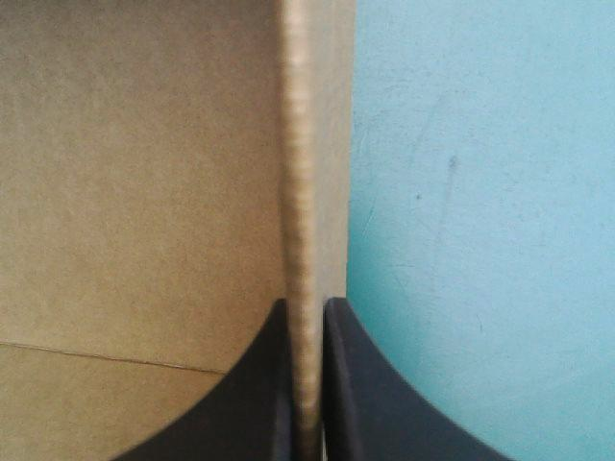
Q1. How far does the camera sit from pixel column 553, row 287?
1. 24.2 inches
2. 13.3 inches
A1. 2

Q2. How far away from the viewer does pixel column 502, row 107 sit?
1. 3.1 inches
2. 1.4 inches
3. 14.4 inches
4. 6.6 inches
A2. 3

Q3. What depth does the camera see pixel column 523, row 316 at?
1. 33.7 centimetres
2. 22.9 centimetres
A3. 1

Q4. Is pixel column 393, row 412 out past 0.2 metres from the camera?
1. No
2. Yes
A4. 1

